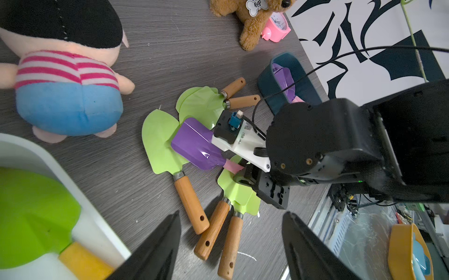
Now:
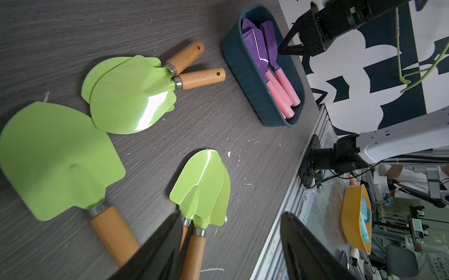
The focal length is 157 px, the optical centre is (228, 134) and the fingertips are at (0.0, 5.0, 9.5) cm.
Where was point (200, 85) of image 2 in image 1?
[242, 106]
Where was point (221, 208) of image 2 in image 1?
[255, 203]
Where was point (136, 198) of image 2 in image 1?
[198, 177]
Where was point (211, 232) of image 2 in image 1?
[247, 221]
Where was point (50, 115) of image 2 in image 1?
[162, 116]
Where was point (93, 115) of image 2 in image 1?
[180, 119]
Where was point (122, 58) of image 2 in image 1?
[197, 88]
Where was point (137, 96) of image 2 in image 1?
[204, 109]
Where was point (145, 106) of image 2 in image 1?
[208, 117]
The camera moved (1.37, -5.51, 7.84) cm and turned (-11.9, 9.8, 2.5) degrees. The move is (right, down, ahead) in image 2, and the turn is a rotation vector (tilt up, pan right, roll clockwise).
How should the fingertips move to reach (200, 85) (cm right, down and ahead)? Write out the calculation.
Match in image 1: (242, 106)
Lens distortion: small
Corrected for the turn = (242, 106) rotated by (11.9, -9.8, -2.5) degrees = (213, 70)
Parallax in y = 70 - 85 = -15 px
Pixels from centre = 70 - 134 = -64 px
Depth = (focal length × move down - pixels from centre × move ahead) / parallax = (157 × (-5.51) - (-64) × 7.84) / (-15) = (-865.07 - (-501.76)) / (-15) = -363.31 / (-15) = 24.2 cm
Right of the camera ≈ -4.3 cm
Down from the camera ≈ -7.1 cm
From the fingertips = (right, down, depth) - fingertips = (-4.3, -7.1, 24.2) - (0.0, 5.0, 9.5) = (-4.3, -12.1, 14.7) cm
Between the fingers? no
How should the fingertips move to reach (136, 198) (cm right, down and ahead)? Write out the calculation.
Match in image 1: (198, 177)
Lens distortion: small
Corrected for the turn = (198, 177) rotated by (11.9, -9.8, -2.5) degrees = (172, 146)
Parallax in y = 146 - 198 = -52 px
Pixels from centre = 146 - 134 = 12 px
Depth = (focal length × move down - pixels from centre × move ahead) / parallax = (157 × (-5.51) - 12 × 7.84) / (-52) = (-865.07 - 94.08) / (-52) = -959.15 / (-52) = 18.4 cm
Right of the camera ≈ -10.8 cm
Down from the camera ≈ 7.1 cm
From the fingertips = (right, down, depth) - fingertips = (-10.8, 7.1, 18.4) - (0.0, 5.0, 9.5) = (-10.8, 2.1, 8.9) cm
Between the fingers? no
